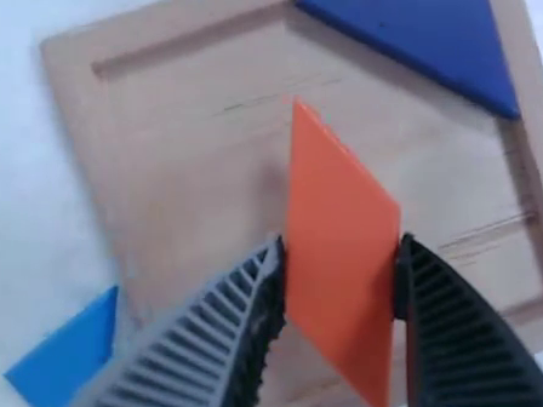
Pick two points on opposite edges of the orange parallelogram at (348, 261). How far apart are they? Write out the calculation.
Real span: about 2.3 cm
Edges: (287, 258), (394, 264)
Apparent span = sqrt((394 - 287)^2 + (264 - 258)^2) = 107 px
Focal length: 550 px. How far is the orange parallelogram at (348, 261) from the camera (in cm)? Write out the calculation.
Distance from the camera = focal length * real span / apparent span = 550 * 2.3 / 107 = 11.8 cm
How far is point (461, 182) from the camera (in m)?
0.149
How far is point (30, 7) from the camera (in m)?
0.141
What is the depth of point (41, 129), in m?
0.142
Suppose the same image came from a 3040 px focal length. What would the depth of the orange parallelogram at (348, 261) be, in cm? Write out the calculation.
Distance from the camera = focal length * real span / apparent span = 3040 * 2.3 / 107 = 65.3 cm
